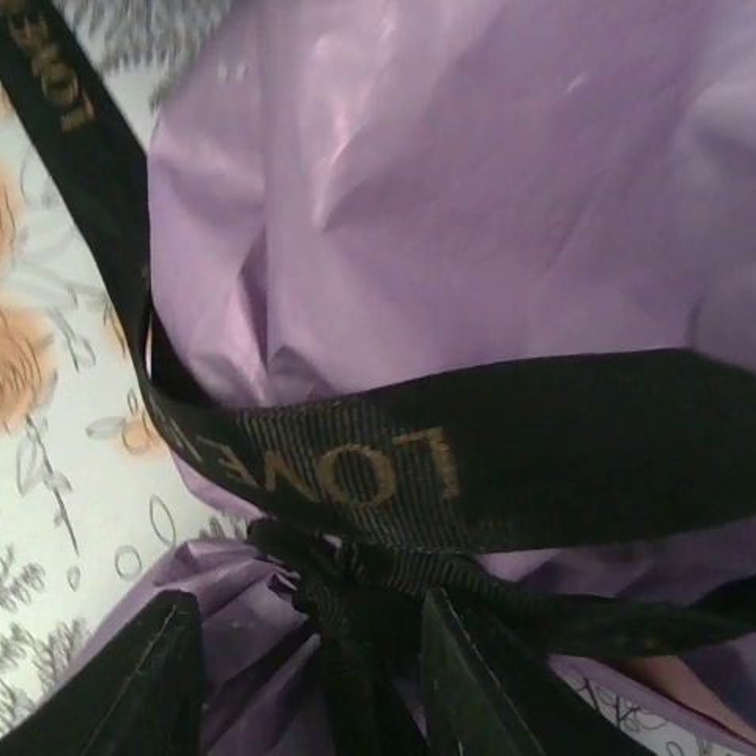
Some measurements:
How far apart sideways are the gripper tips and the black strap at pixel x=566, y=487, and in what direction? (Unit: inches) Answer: right 1.2 inches
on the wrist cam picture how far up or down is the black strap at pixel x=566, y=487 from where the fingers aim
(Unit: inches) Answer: up 0.9 inches
